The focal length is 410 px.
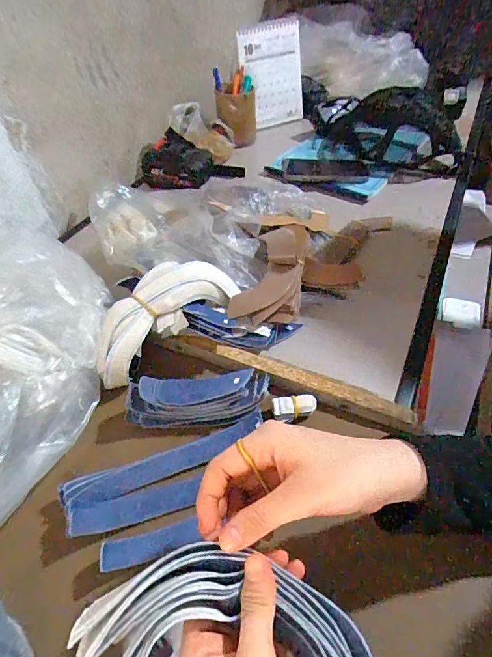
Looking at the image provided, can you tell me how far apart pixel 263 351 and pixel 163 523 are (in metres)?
0.20

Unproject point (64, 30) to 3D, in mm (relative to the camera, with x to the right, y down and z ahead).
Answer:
(-263, -433, 592)

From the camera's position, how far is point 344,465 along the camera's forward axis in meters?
0.25

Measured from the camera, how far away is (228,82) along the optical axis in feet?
2.70

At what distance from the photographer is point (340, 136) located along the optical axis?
2.841 ft

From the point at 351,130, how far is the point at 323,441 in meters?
0.80

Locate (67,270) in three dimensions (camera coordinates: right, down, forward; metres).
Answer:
(-0.180, -0.058, 0.411)

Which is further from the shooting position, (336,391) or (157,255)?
(157,255)

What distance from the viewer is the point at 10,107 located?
0.55m

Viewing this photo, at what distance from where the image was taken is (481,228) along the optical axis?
0.89 m

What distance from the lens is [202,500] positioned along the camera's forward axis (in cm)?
25.4

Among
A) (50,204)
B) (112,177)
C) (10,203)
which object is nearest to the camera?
(10,203)

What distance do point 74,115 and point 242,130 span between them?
350mm

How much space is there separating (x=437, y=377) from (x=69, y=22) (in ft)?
2.35

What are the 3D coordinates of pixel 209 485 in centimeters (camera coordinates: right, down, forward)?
(-2.3, 9.9, 25.9)

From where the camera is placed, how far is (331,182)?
0.71m

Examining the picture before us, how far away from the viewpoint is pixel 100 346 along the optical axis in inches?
16.89

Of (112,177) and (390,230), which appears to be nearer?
(390,230)

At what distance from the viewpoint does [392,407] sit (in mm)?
403

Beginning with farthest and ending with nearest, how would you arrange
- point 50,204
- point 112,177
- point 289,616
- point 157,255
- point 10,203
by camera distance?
1. point 112,177
2. point 50,204
3. point 10,203
4. point 157,255
5. point 289,616

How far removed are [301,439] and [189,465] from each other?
160 millimetres

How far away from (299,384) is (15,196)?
0.49 metres

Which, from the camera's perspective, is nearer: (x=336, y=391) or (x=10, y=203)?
(x=336, y=391)
